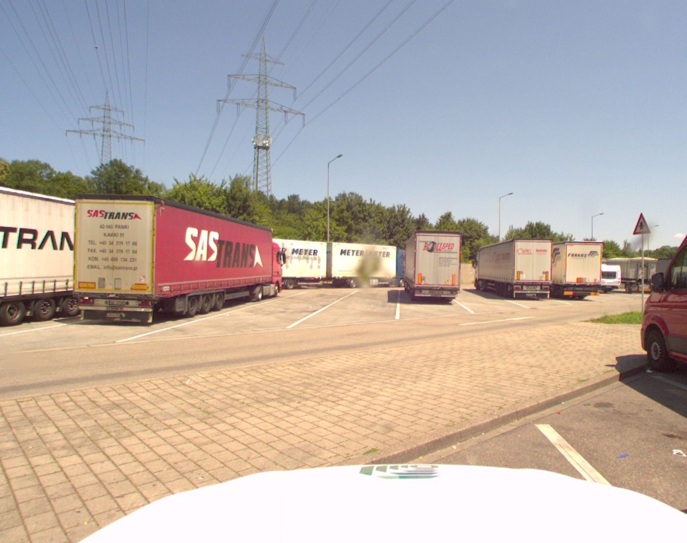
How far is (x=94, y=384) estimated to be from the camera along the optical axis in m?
7.37

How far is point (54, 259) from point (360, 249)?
30.2m

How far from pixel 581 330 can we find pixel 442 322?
18.4ft

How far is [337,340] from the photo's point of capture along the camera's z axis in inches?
483

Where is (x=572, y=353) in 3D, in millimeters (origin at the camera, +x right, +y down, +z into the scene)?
(4375, 1529, 8820)

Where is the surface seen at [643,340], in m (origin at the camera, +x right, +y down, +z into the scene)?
(5.35, 1.20, 8.13)

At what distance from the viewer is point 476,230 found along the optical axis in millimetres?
69436

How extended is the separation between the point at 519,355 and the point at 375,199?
54.3 m

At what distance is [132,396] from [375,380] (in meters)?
2.99

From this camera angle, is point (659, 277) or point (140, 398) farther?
point (659, 277)

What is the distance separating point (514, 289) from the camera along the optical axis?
31.9 m

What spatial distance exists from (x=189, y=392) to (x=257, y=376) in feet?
3.70

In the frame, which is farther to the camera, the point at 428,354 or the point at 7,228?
the point at 7,228

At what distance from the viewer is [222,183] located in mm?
46779

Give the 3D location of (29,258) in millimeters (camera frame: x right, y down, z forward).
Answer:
(-9632, -378, 16303)

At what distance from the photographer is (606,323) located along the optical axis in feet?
45.6

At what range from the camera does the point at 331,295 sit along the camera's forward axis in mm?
33770

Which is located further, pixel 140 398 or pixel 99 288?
pixel 99 288

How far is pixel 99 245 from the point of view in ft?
52.4

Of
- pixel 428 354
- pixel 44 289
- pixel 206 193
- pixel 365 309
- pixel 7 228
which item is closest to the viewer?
pixel 428 354

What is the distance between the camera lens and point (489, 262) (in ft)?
129

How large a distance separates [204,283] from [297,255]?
21.6 m

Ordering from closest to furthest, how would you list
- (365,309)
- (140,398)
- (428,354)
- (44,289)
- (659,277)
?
1. (140,398)
2. (659,277)
3. (428,354)
4. (44,289)
5. (365,309)
